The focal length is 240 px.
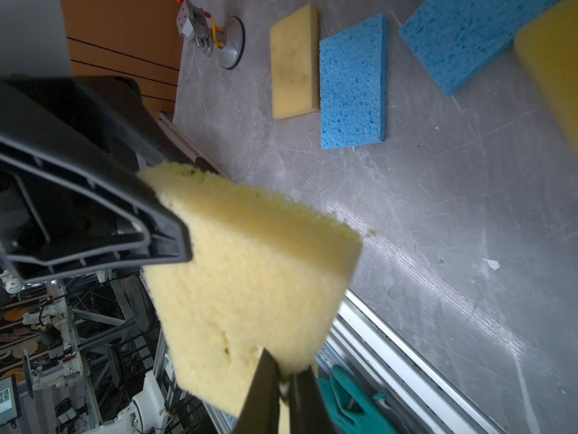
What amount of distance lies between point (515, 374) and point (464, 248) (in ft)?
0.36

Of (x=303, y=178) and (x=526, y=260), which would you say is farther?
(x=303, y=178)

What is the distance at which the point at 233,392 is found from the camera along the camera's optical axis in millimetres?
108

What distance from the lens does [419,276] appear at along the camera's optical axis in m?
0.27

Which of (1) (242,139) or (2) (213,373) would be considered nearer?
(2) (213,373)

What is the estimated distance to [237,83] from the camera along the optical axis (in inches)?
16.37

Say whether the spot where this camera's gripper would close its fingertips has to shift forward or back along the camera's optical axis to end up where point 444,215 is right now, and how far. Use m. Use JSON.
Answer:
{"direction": "forward", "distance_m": 0.150}

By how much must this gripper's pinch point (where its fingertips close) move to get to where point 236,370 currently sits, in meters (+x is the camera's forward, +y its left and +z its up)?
(0.003, 0.018, -0.010)

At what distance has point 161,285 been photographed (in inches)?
3.45

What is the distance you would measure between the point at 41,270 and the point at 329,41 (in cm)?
31.8

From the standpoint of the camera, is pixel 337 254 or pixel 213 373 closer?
pixel 337 254

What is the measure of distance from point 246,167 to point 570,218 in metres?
0.39

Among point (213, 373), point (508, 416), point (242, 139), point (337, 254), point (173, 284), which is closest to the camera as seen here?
point (337, 254)

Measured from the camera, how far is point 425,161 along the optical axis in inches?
9.82

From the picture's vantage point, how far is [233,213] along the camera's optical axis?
0.06 m

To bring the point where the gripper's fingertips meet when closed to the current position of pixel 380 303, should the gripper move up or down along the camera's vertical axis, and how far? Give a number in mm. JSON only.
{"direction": "down", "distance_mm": 50}

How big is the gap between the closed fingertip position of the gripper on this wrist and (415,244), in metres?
0.22

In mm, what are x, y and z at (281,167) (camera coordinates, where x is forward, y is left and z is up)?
(376, 13, 73)

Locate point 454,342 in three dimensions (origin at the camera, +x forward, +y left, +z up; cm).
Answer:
(25.6, -16.9, -12.0)

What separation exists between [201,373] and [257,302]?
0.07m

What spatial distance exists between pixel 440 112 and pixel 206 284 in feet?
0.85

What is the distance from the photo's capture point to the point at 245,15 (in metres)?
0.38

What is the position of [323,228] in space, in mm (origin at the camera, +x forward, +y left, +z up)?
(62, -9, -3)

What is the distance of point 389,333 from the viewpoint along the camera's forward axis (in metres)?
0.30

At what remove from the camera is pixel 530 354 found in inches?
8.64

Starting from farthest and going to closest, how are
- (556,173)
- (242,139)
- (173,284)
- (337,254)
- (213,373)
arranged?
(242,139) → (556,173) → (213,373) → (173,284) → (337,254)

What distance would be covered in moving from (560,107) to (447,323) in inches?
7.72
